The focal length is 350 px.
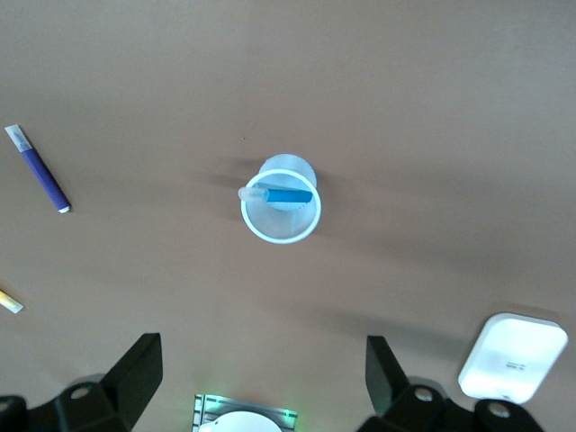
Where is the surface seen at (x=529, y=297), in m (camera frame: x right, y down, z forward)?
(0.365, 0.122, 0.526)

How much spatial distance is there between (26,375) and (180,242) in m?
0.456

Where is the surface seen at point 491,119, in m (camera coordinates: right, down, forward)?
(0.252, -0.123, 0.432)

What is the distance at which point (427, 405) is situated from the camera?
0.099 meters

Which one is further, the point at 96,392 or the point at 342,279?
the point at 342,279

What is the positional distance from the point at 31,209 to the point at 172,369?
0.359 meters

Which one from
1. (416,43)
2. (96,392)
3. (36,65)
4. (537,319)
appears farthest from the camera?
(537,319)

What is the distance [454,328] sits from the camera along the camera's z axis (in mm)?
557

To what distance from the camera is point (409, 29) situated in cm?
40.0

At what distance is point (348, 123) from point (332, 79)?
5.8cm

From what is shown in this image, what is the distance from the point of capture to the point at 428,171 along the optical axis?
46.2cm

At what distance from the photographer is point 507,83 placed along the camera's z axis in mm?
415

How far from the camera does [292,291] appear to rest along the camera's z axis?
0.551 meters

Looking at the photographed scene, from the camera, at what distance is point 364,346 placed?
0.584 metres

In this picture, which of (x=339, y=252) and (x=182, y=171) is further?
(x=339, y=252)

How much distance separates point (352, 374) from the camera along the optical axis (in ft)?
2.001

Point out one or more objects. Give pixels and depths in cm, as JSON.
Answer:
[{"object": "cup", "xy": [282, 241], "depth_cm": 41.4}]

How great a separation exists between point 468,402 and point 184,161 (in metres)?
0.634
